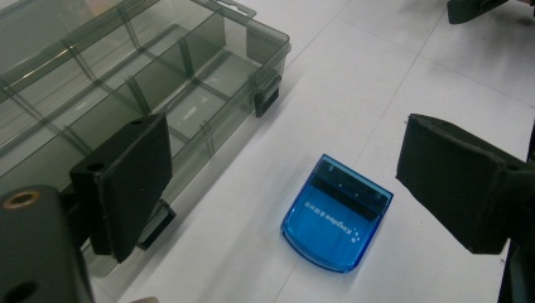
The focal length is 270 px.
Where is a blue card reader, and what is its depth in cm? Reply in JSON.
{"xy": [337, 215], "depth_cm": 16.1}
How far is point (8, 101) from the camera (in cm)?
18.3
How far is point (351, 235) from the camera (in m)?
0.155
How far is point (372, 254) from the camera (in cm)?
17.0
